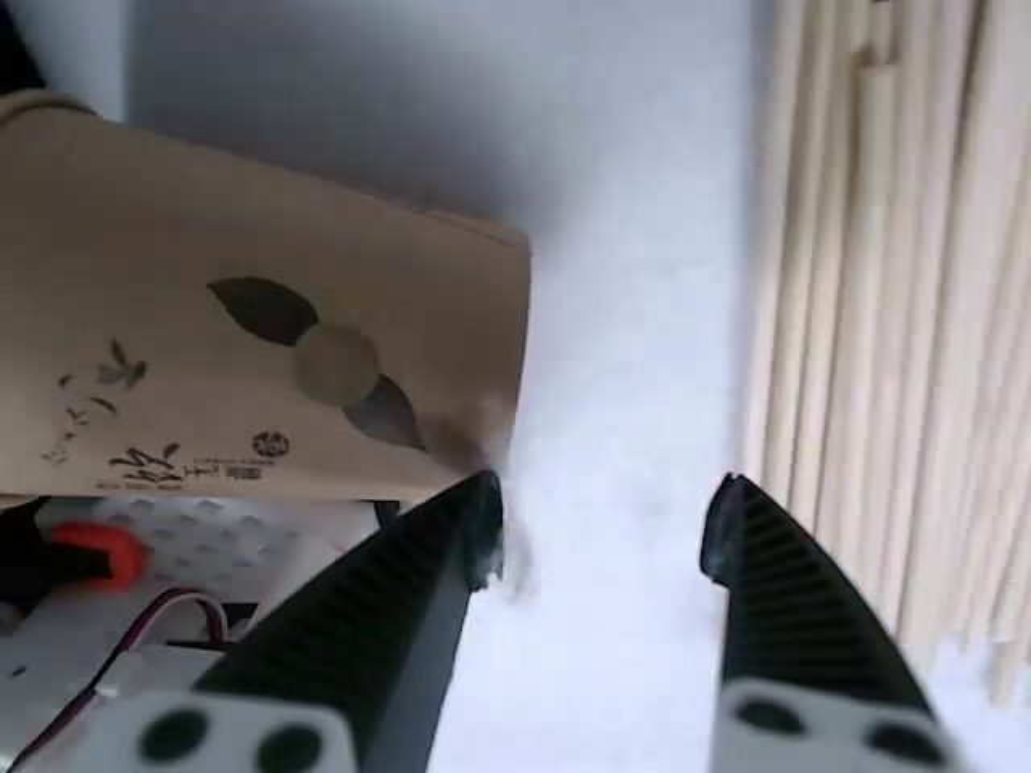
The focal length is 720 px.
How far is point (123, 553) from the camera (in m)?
0.183
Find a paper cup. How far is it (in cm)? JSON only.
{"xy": [242, 322], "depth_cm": 11.2}
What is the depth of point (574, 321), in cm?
16.3
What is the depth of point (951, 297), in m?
0.152
